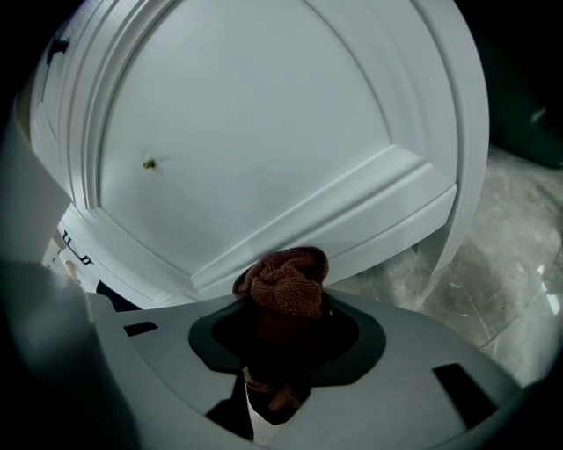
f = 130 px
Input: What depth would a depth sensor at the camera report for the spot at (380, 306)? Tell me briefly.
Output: 6.5 centimetres, roughly.
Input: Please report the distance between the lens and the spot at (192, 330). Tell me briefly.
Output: I'd estimate 4.4 centimetres.
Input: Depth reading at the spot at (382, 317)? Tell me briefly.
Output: Maybe 5.5 centimetres.
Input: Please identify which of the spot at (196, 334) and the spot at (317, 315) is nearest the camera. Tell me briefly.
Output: The spot at (196, 334) is the nearer one.
